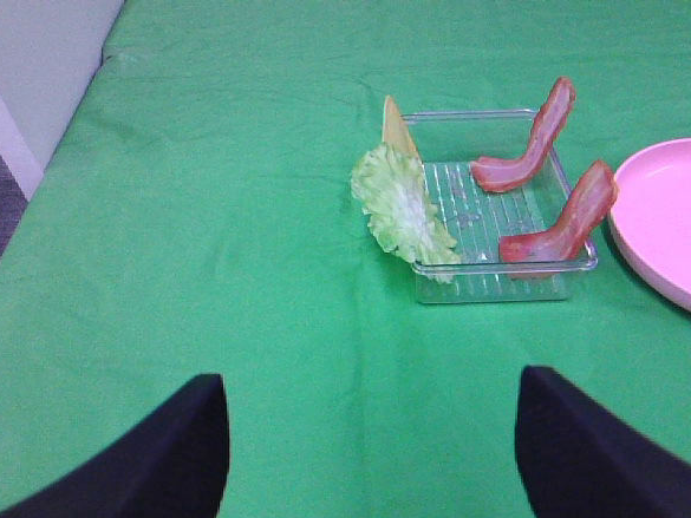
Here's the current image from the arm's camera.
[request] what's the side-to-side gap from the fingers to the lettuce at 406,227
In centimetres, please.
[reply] 3.3 centimetres right
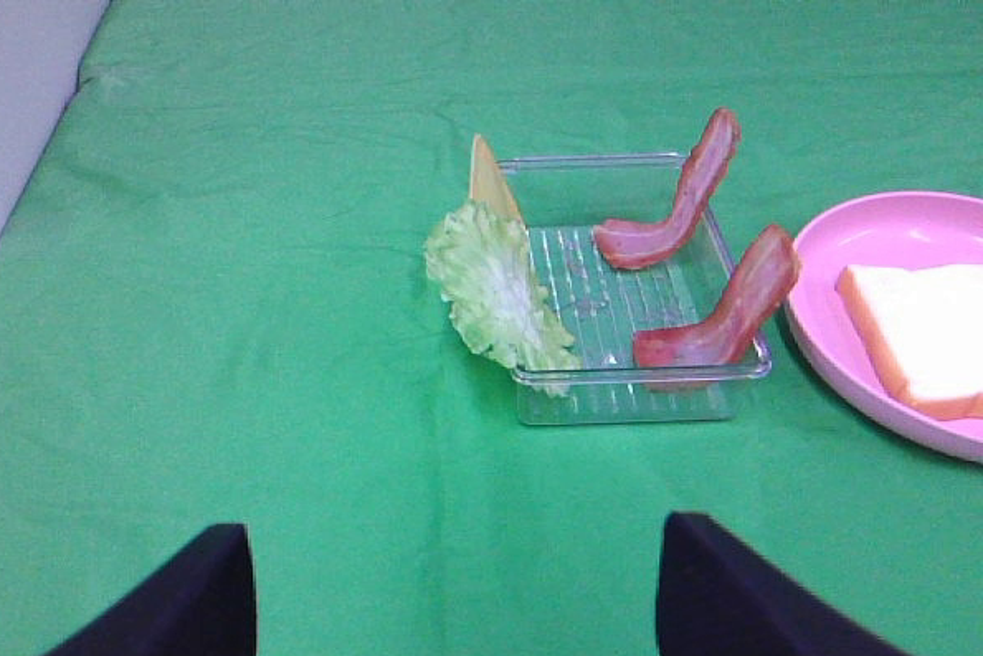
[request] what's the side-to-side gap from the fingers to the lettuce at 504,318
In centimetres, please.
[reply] 3.3 centimetres right
